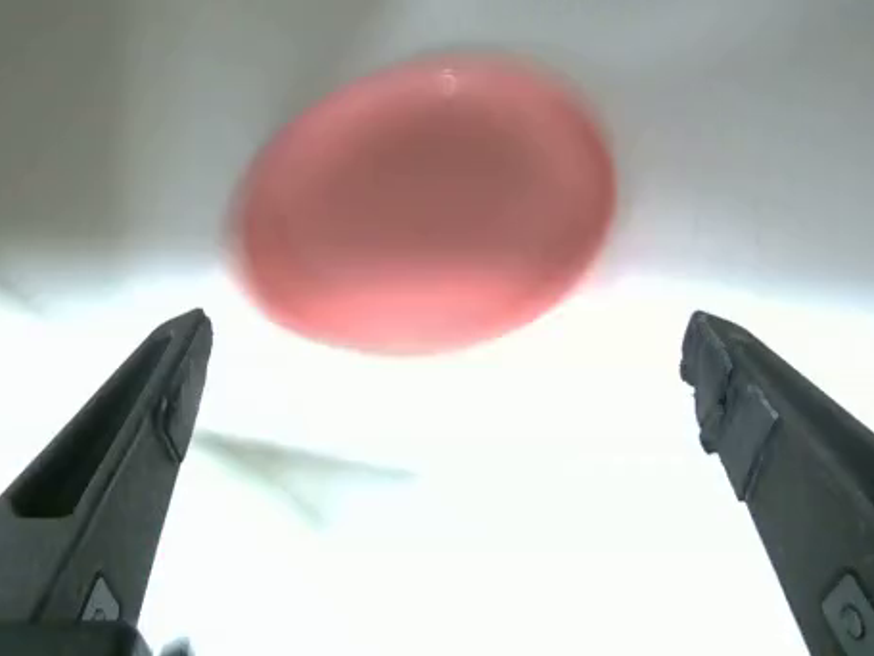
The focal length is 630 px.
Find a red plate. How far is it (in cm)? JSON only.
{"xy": [424, 208], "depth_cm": 26.9}
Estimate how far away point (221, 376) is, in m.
0.263
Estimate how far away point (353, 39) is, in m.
0.321
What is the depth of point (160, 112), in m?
0.333
